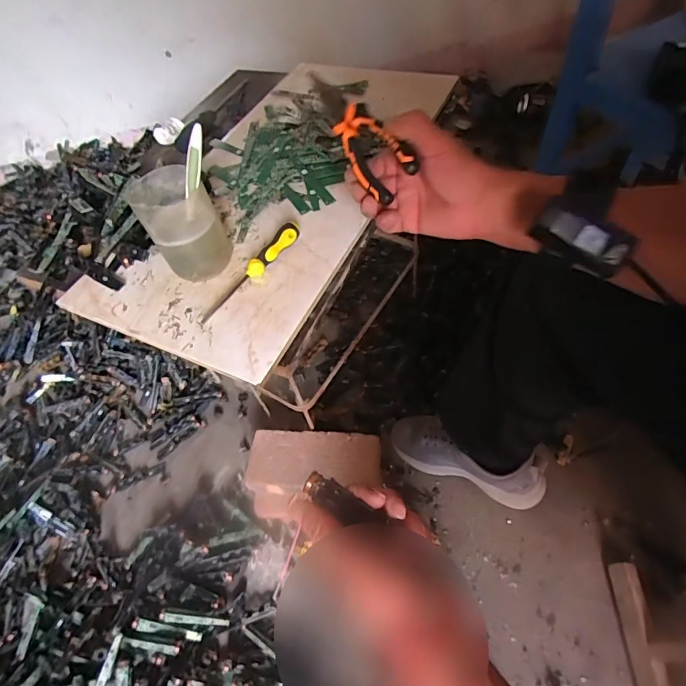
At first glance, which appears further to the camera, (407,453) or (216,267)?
(407,453)

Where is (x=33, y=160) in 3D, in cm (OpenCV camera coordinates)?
(-90.9, -53.7, 127.8)

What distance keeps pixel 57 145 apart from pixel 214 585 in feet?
4.189

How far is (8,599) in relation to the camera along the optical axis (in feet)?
2.334

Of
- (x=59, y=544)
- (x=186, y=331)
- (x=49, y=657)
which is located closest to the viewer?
(x=186, y=331)

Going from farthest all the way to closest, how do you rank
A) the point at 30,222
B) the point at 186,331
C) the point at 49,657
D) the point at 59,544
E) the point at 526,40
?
the point at 30,222
the point at 526,40
the point at 59,544
the point at 49,657
the point at 186,331

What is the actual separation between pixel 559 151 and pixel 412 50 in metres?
0.624

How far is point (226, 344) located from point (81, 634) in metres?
0.570

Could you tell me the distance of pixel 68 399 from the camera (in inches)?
35.39

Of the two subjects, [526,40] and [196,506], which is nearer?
[196,506]

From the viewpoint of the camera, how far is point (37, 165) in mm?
1288

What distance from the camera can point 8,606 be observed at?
2.316 ft

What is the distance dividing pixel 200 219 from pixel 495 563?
2.135ft

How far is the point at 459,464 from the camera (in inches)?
27.67

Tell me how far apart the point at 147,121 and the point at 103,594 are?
121.0 cm

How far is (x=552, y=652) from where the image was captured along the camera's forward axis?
1.999 feet

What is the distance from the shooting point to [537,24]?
3.505 feet

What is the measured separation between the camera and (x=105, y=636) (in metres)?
0.663

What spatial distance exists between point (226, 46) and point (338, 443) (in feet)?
3.645

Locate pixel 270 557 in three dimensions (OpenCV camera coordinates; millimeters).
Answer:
(-125, 368, 745)

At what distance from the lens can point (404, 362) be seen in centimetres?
86.5

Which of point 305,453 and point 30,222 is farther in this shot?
point 30,222

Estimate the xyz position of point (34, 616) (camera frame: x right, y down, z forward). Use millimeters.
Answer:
(-495, 440, 697)
